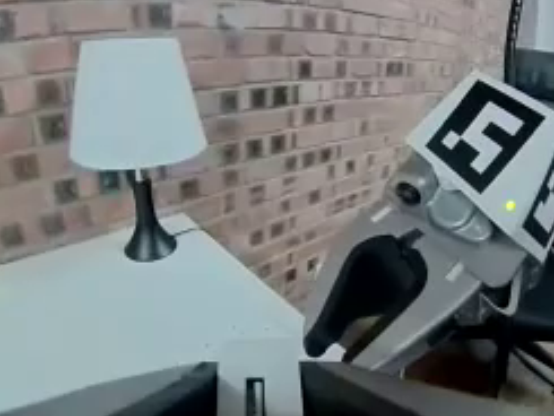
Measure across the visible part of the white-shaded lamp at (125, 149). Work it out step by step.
Real span ≈ 18.3 cm
Edges: (71, 149), (202, 149)
Span in pixels = 202 - 71 = 131 px
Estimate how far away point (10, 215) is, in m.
0.525
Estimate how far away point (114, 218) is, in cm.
64.4
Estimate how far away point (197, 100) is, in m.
0.663
